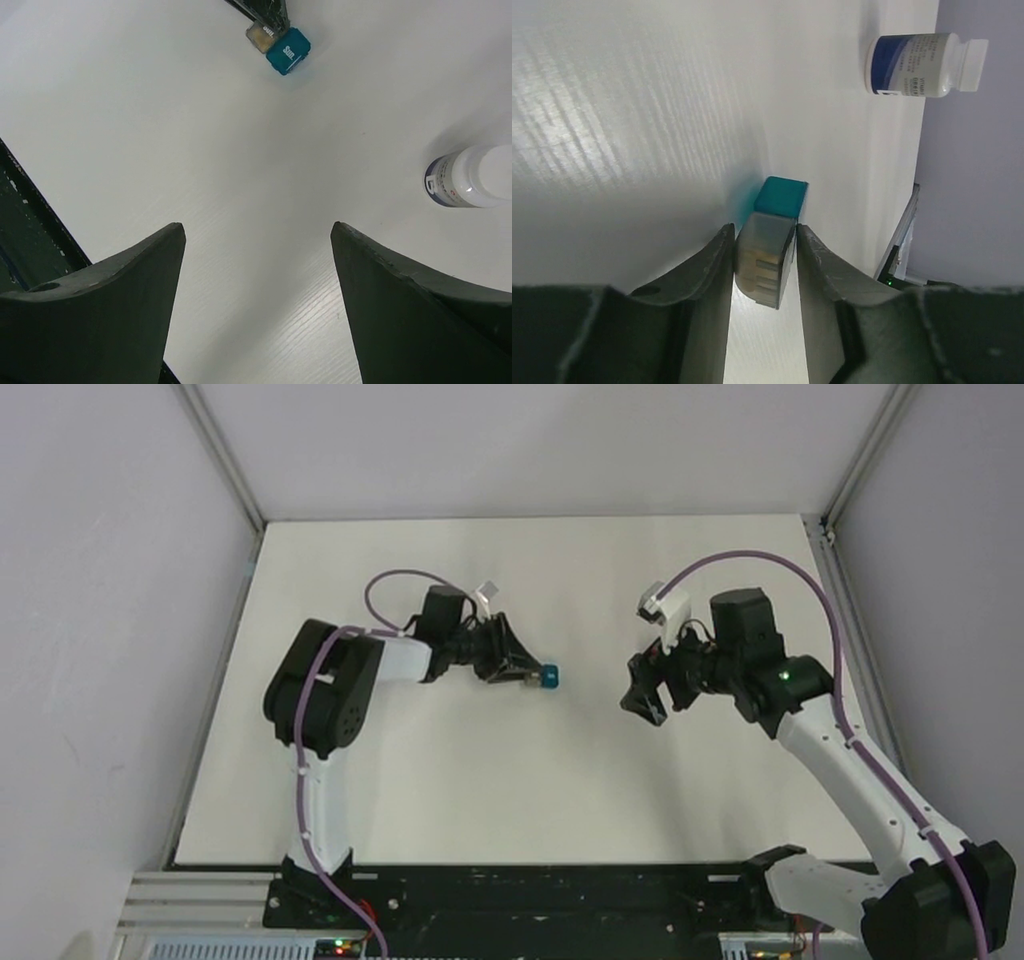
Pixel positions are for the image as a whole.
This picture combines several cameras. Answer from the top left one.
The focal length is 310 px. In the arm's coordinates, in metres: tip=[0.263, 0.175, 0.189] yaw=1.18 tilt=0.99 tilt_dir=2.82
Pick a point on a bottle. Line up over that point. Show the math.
Bottle: pixel (472, 176)
Going straight down, the gripper lands at: (278, 226)
Error right in the image ≈ 0.147 m
Error up in the image ≈ 0.035 m
Image right, in the arm's axes = (cos(yaw), sin(yaw)) = (cos(1.18), sin(1.18)) = (0.381, 0.925)
Image up, in the arm's axes = (-sin(yaw), cos(yaw)) = (-0.925, 0.381)
Move = error right · image right + error up · image up = 0.147 · (0.381, 0.925) + 0.035 · (-0.925, 0.381) = (0.024, 0.149) m
New position = tip + move = (0.263, 0.175) + (0.024, 0.149) = (0.287, 0.324) m
Distance to move = √(0.024² + 0.149²) = 0.151 m
Lined up before moving (within 0.02 m)? 0.151 ≥ 0.02, so no
